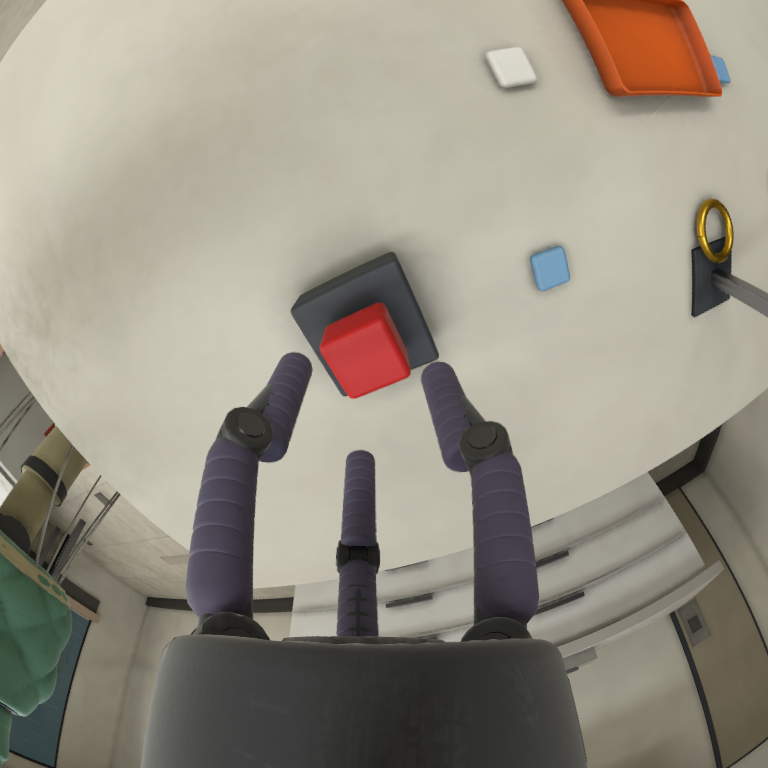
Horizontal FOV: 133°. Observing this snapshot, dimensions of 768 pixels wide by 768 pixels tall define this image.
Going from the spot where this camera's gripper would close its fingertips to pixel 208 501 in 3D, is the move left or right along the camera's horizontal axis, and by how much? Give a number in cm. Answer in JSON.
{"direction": "left", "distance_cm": 3.0}

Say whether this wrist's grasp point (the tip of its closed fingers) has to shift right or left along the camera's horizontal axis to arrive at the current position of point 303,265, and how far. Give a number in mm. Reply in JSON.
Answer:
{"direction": "left", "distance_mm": 59}

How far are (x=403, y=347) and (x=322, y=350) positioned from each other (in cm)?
5.8

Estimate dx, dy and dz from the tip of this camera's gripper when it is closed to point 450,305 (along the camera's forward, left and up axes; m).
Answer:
(0.152, -0.066, 0.083)

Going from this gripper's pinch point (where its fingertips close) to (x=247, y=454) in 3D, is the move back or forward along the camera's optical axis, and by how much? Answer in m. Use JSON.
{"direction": "back", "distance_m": 0.055}

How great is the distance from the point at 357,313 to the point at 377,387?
0.05 meters

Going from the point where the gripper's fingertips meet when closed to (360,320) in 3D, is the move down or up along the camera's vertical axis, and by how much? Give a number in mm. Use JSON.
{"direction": "up", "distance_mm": 55}

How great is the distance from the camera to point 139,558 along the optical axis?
2132 mm

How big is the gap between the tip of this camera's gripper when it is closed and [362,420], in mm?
219

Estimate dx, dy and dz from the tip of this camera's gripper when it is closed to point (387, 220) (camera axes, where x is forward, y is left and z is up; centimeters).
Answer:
(11.1, -1.1, 14.4)

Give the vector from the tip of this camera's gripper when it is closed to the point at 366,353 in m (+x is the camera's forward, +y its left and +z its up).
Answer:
(0.080, 0.003, 0.034)

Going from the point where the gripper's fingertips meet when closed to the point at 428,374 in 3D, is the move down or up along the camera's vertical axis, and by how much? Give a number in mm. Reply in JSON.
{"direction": "up", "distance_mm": 18}

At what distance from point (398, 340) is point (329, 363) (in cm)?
4.8

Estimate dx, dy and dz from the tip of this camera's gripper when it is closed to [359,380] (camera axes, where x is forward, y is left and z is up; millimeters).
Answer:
(91, 9, 17)

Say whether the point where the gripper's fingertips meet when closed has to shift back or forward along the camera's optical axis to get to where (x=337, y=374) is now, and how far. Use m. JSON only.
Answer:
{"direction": "forward", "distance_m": 0.088}

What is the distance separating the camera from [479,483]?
0.250ft

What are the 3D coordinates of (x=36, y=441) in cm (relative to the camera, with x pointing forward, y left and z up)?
(60.9, 109.0, -18.0)

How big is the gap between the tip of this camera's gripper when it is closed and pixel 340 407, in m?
0.21

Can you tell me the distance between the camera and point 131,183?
0.20m

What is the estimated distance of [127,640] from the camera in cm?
217.7
